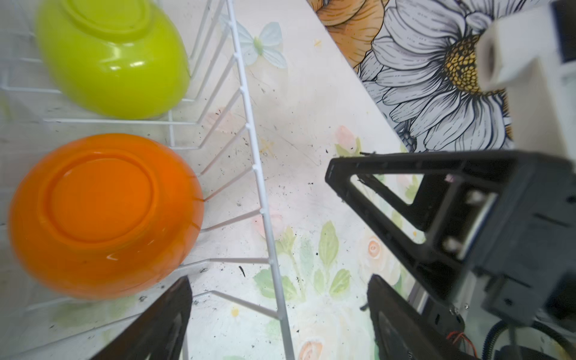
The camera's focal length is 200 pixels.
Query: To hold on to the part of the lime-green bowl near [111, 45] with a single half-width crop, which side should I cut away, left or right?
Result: right
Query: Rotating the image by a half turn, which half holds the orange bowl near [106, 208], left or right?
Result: right
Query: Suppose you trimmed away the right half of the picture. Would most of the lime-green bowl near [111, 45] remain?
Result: yes
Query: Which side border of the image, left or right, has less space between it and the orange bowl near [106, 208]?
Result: left
